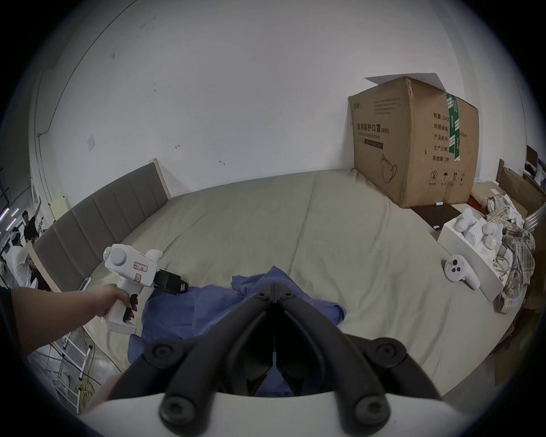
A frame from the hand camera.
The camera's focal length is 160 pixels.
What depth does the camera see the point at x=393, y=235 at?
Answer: around 0.393 m
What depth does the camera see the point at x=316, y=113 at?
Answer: around 0.857 m
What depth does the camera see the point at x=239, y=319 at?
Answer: around 0.069 m
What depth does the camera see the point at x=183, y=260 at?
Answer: around 0.467 m
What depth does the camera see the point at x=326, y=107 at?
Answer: around 0.828 m
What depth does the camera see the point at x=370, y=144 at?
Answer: around 0.694 m
